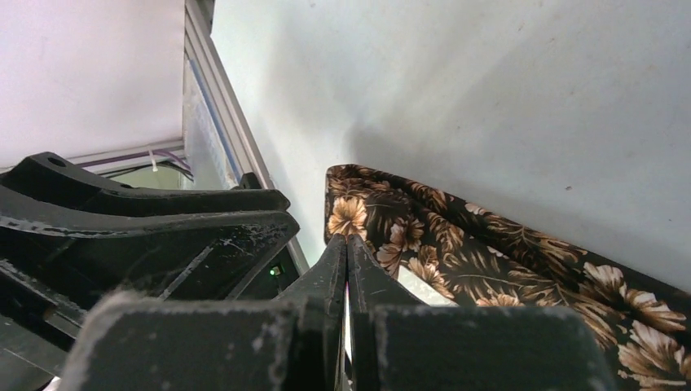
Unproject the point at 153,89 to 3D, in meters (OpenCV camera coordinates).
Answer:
(-0.272, -0.149, 0.485)

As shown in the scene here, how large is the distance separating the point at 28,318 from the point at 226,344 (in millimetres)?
150

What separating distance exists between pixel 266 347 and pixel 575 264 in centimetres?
10.3

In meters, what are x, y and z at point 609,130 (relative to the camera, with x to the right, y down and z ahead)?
(0.071, -0.018, 0.095)

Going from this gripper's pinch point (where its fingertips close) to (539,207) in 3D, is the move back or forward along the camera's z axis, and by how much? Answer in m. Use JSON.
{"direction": "back", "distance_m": 0.033}

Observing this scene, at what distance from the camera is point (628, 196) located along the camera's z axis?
95 millimetres

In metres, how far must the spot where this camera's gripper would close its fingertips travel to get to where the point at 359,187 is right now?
0.029

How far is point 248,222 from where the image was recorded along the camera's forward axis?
15.6 cm

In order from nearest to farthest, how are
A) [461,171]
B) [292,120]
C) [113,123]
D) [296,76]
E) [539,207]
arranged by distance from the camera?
[539,207], [461,171], [296,76], [292,120], [113,123]

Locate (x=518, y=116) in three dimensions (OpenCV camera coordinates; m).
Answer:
(0.056, -0.026, 0.115)

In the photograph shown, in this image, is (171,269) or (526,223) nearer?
(526,223)

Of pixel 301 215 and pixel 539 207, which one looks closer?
pixel 539 207

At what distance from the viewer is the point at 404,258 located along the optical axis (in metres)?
0.163

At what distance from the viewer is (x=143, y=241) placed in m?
0.142

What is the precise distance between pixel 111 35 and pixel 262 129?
24.6cm

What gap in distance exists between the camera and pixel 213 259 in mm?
155

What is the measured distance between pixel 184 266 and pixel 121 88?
421mm

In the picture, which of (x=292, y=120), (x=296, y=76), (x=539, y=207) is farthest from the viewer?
(x=292, y=120)

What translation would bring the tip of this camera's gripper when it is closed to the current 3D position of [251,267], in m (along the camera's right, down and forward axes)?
(-0.044, 0.015, 0.013)

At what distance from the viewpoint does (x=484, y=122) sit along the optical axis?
0.126 meters

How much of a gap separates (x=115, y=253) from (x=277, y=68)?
162 millimetres

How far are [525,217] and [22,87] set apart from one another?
526mm

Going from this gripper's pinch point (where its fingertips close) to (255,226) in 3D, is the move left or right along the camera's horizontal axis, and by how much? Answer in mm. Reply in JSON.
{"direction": "left", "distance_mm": 41}

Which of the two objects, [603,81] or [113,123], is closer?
[603,81]

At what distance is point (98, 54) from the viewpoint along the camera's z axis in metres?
0.402

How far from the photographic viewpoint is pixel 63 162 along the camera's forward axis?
0.174m

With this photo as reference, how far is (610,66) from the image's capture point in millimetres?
91
